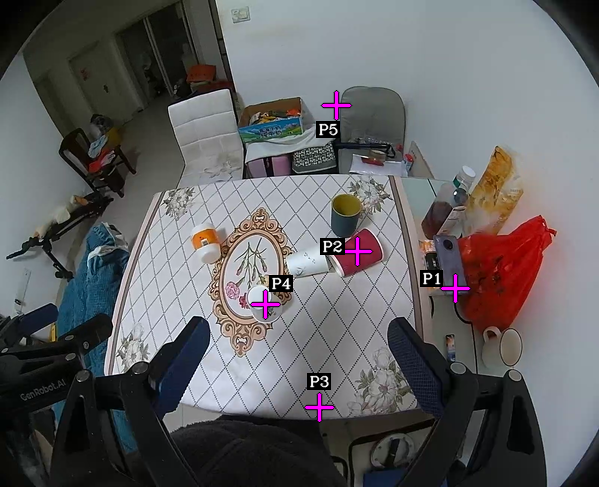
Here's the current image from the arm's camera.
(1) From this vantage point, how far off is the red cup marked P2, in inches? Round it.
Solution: 20 inches
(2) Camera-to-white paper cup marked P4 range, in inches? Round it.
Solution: 17 inches
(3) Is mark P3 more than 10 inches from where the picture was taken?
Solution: yes
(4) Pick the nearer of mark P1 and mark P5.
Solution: mark P1
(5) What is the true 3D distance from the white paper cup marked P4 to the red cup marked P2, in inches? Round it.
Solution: 9 inches
